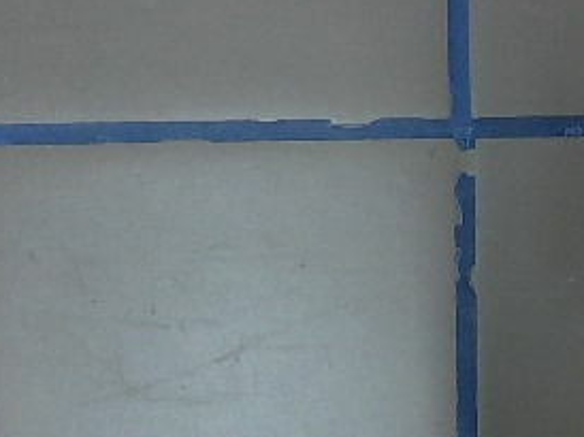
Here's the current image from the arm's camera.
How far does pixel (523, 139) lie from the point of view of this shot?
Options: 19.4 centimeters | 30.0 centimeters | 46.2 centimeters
46.2 centimeters
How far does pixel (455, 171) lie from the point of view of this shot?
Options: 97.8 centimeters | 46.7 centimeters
46.7 centimeters
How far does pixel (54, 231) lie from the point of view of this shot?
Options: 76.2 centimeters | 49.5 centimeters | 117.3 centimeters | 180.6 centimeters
49.5 centimeters
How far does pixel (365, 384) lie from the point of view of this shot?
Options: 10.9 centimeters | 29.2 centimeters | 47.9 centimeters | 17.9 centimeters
47.9 centimeters
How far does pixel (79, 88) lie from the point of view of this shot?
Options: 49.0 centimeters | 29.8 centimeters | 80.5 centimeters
49.0 centimeters
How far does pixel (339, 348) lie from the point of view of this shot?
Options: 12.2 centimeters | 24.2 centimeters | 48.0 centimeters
48.0 centimeters
